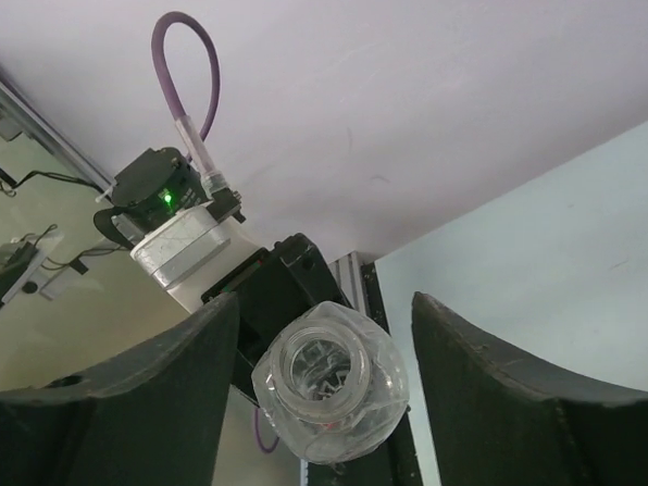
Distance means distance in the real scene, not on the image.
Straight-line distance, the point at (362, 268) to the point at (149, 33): 0.528 m.
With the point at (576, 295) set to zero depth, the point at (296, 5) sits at 0.101 m.
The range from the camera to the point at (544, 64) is 0.672 m.
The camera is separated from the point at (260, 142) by 0.739 m.
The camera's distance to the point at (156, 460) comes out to 0.078 m.
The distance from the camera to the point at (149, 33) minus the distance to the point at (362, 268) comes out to -0.186 m.
